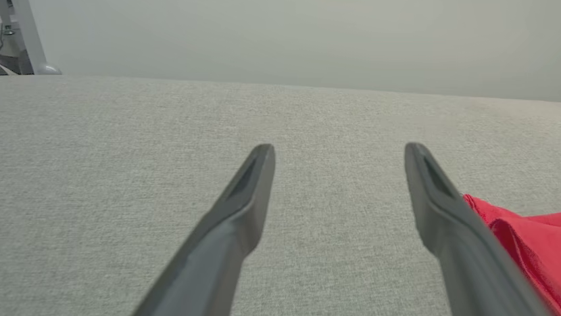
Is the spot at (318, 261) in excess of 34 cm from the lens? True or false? False
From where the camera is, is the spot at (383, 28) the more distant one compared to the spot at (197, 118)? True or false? True
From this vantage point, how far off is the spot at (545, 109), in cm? 46.3 cm
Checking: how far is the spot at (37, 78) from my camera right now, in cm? 41.5 cm
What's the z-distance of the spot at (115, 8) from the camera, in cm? 60.3 cm
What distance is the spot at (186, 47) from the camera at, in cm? 64.5 cm
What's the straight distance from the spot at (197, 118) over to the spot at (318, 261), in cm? 19.9 cm
